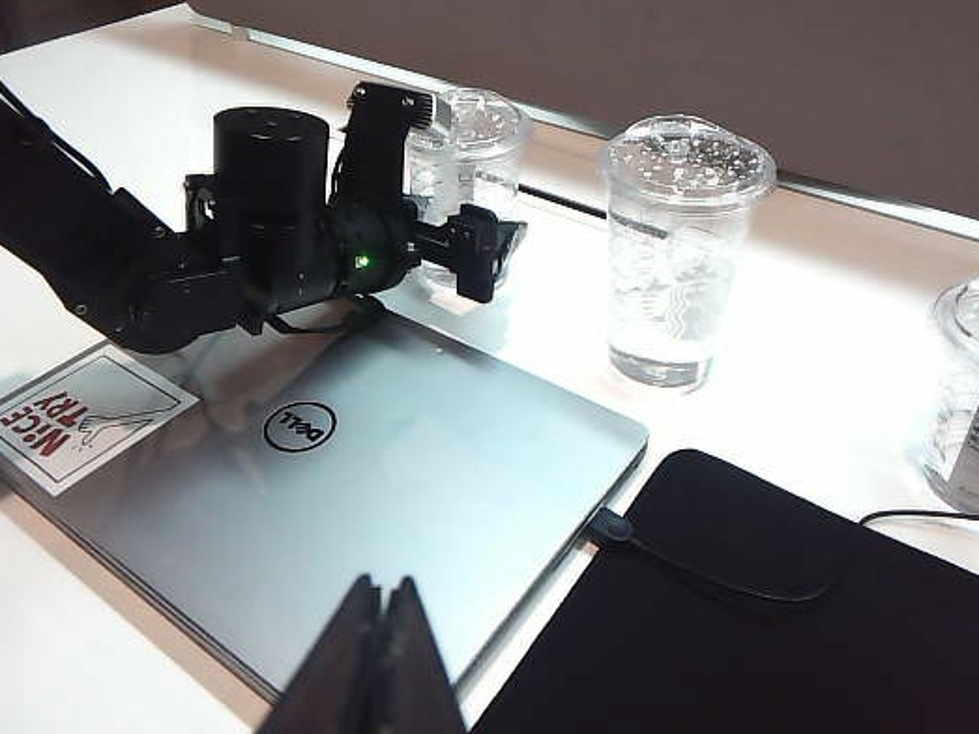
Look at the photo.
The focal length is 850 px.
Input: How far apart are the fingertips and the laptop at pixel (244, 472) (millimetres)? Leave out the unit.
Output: 376
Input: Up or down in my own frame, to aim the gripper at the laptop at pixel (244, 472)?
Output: down
